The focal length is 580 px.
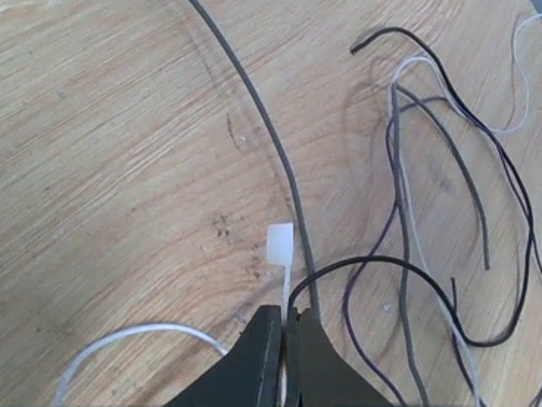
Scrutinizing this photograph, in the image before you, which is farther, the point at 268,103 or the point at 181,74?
the point at 268,103

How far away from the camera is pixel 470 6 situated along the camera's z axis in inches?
17.30

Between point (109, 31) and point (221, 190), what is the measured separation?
7.0 centimetres

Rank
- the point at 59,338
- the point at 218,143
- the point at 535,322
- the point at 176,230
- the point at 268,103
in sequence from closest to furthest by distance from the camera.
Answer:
the point at 59,338 → the point at 176,230 → the point at 218,143 → the point at 268,103 → the point at 535,322

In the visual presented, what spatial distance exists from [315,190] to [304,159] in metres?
0.015

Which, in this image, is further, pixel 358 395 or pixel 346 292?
pixel 346 292

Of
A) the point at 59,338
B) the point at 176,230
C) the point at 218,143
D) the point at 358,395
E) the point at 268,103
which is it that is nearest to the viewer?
the point at 358,395

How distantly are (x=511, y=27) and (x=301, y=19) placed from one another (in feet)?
0.875

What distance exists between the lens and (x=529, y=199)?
39.6 cm

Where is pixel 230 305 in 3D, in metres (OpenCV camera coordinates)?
(-0.015, 0.037, 0.206)

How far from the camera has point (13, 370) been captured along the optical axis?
0.502ft

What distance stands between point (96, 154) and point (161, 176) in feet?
0.079

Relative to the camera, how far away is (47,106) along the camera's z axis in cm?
18.8

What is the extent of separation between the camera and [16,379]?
0.153m

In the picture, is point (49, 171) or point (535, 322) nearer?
point (49, 171)

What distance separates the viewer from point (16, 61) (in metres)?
0.188

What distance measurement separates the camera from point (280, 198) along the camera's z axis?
24.1cm

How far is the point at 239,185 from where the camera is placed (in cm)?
22.9

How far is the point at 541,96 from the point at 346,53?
0.243 meters

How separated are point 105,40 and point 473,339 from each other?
0.227 metres

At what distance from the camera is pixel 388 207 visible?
0.942 ft

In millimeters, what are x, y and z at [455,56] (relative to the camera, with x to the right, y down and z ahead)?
(124, -98, 394)

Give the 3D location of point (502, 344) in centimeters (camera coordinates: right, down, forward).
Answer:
(13.0, 7.9, 31.4)
